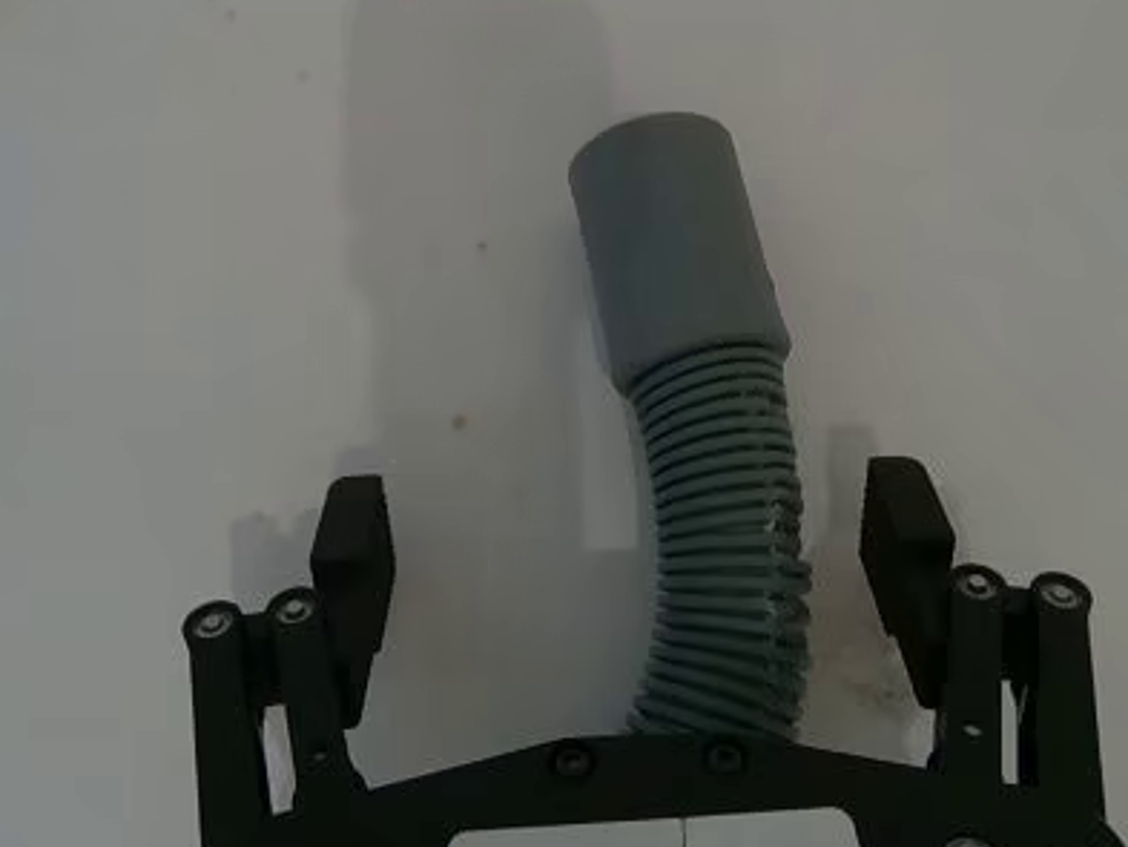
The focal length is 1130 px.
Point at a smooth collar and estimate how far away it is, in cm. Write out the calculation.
Position in the image: (675, 236)
Opposite edges: (586, 263), (754, 228)
Size in pixels = sqrt((754 - 586)^2 + (263 - 228)^2) = 172 px
Actual size: about 2.7 cm
Distance = focal length * actual size / size in pixels = 1130 * 2.7 / 172 = 17.7 cm
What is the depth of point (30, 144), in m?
0.214
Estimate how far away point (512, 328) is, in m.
0.204
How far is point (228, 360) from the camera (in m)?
0.203
